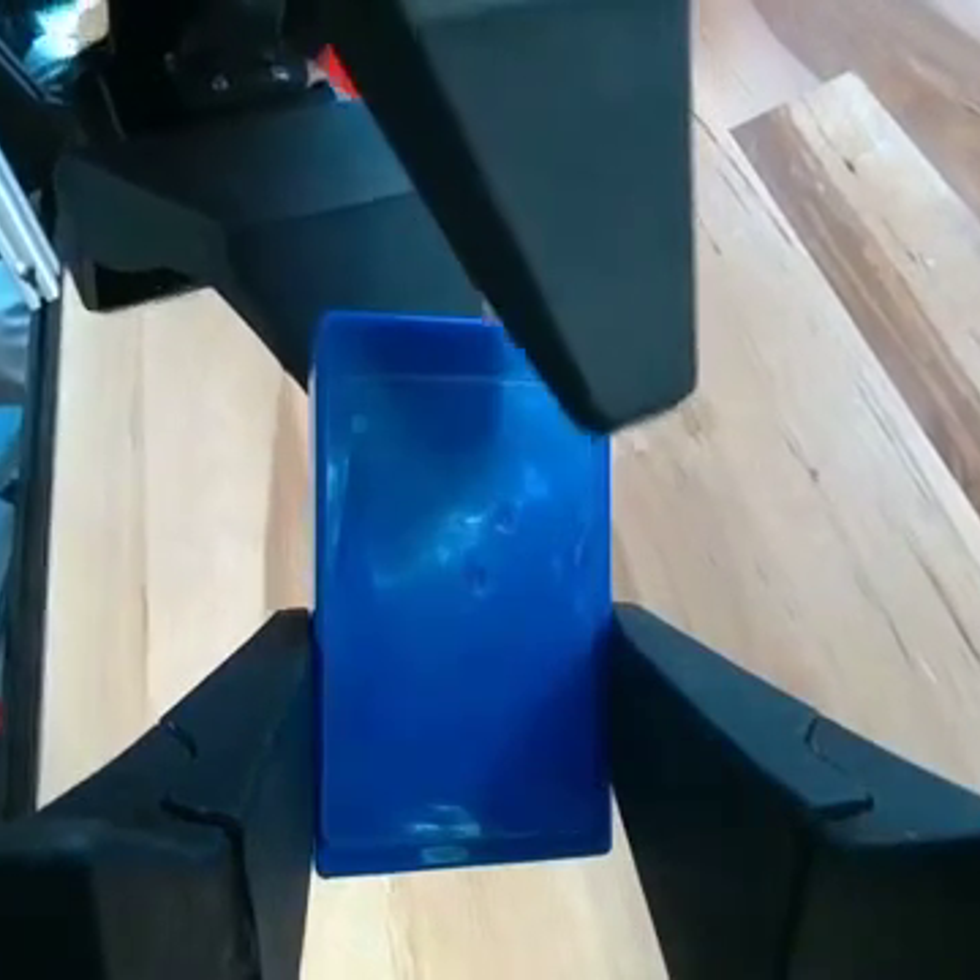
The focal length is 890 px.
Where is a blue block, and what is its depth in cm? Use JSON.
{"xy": [461, 475], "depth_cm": 10.3}
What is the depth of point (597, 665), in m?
0.096
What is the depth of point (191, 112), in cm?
13.8
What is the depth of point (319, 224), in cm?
12.8
